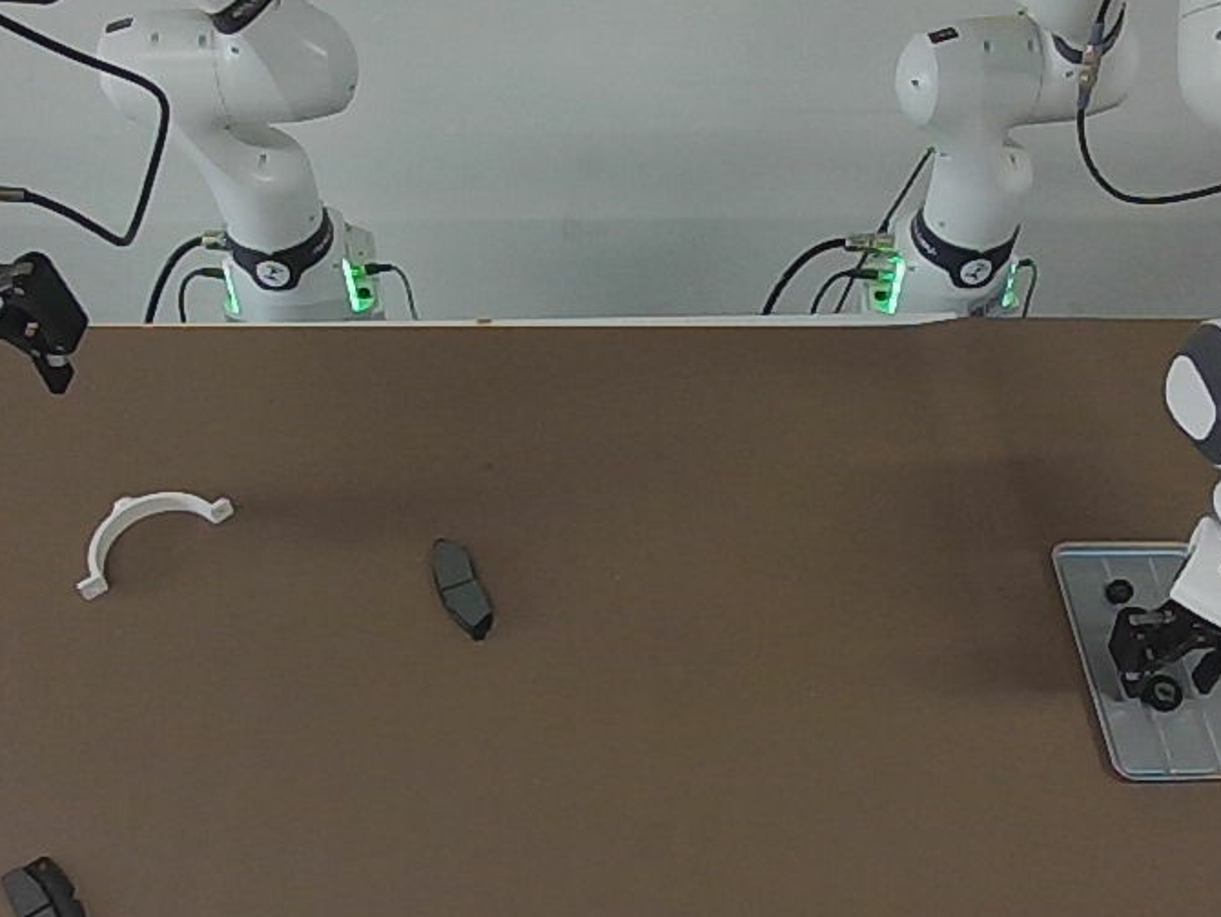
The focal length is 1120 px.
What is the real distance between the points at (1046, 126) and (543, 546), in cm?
67.4
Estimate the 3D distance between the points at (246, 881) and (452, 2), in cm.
125.1
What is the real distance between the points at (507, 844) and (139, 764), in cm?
31.7
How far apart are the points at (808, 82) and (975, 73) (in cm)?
64.9
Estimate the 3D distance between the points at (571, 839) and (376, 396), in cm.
52.9
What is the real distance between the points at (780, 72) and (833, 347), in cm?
66.9
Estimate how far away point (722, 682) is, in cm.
98.9
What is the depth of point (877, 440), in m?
1.157
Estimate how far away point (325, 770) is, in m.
0.931
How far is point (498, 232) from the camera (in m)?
1.925
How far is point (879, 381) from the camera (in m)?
1.208
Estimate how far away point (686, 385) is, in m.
1.201
